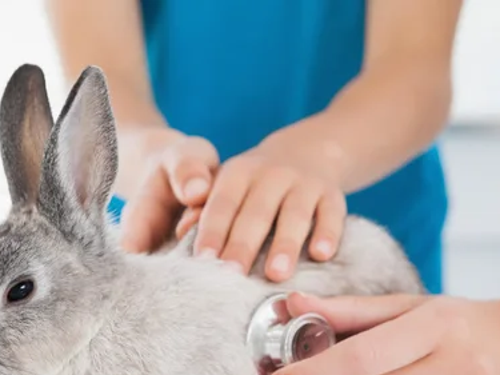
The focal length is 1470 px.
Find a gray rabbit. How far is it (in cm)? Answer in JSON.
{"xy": [111, 302], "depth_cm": 69.2}
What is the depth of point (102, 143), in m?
0.702
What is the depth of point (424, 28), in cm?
97.3
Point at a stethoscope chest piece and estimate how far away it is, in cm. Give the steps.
Pixel: (284, 335)
Opposite edges: (247, 338), (332, 332)
Size in the image = √((332 − 247)² + (338 − 332)²) = 85 px
Real size ≈ 4.1 cm
Depth = focal length × real size / size in the image = 1470 × 4.1 / 85 = 70.9 cm
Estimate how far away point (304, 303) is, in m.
0.707
